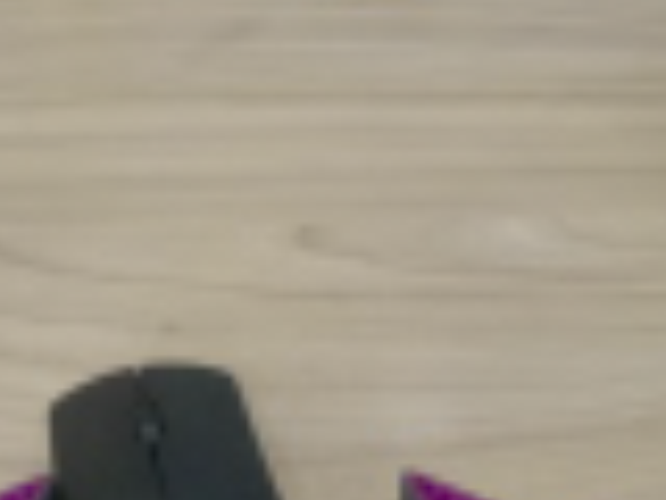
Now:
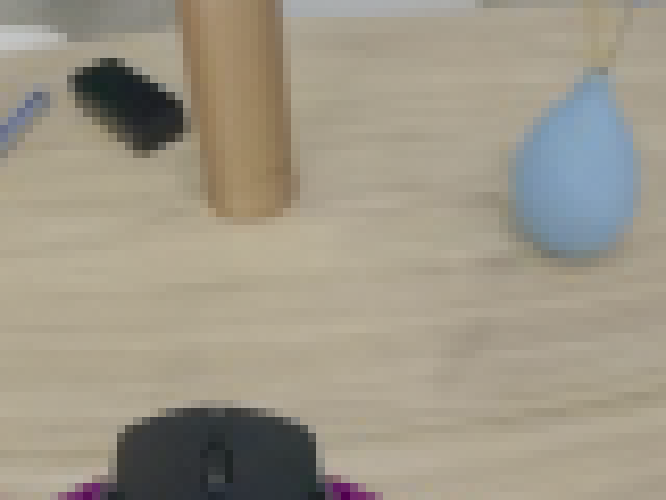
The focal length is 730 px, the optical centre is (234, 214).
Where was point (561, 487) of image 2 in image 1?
[309, 156]
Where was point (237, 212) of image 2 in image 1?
out of view
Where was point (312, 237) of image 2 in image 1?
out of view
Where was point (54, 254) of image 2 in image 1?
out of view
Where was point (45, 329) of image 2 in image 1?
out of view
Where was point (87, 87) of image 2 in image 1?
out of view
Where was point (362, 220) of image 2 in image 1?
out of view
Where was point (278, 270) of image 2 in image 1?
out of view
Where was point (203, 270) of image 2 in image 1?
out of view
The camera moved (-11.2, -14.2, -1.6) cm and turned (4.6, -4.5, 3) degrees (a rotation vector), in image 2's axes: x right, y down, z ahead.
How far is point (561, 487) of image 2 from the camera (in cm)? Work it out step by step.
Same point in image 1: (309, 156)
Lens distortion: too large to triangulate
Estimated depth ~ 32.8 cm
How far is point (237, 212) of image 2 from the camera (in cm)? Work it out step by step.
Same point in image 1: out of view, so can't triangulate
Estimated depth ~ 50.5 cm
